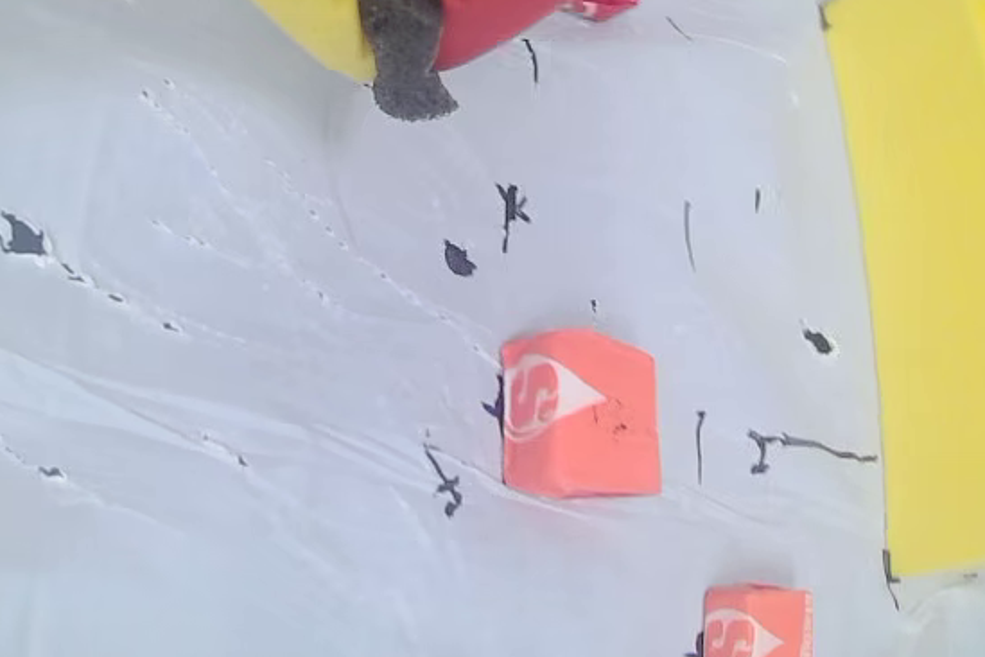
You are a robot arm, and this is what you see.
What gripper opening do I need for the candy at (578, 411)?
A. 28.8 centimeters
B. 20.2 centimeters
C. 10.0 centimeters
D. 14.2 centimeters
C.
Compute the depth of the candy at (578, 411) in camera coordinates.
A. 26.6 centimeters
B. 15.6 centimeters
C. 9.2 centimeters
A.
